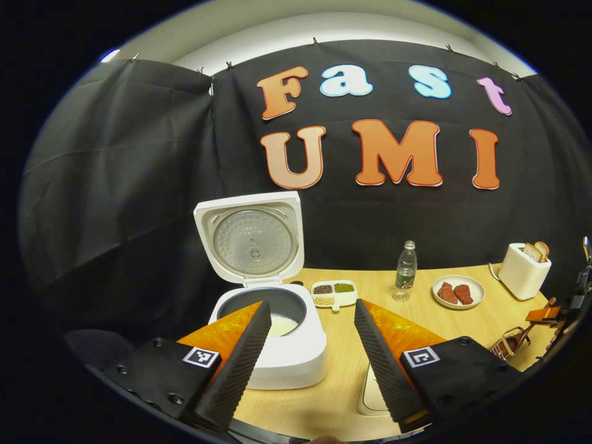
Q: Between the spot at pixel <433, 173> and the spot at pixel <288, 139>, which is further from where the shot was taken?
A: the spot at pixel <288, 139>
Q: Work out how far the spot at pixel <480, 200> is from the spot at pixel <308, 271>.
A: roughly 32.1 inches
Q: What's the z-distance of the spot at pixel <480, 200> from the camera?
A: roughly 19.8 inches
Q: How far apart are the spot at pixel <433, 173> and the spot at pixel <448, 302> in real space, point to point?
A: roughly 20.8 inches
